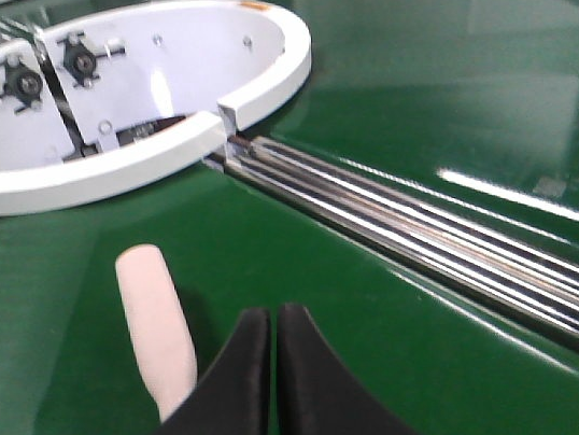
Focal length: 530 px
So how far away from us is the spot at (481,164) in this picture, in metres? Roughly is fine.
approximately 0.56 metres
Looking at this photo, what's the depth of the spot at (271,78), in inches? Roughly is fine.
approximately 27 inches
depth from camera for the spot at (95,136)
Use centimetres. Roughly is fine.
approximately 109 centimetres
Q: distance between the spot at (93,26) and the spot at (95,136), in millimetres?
approximately 215 millimetres
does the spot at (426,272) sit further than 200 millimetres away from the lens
yes
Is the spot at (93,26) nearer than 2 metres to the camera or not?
yes
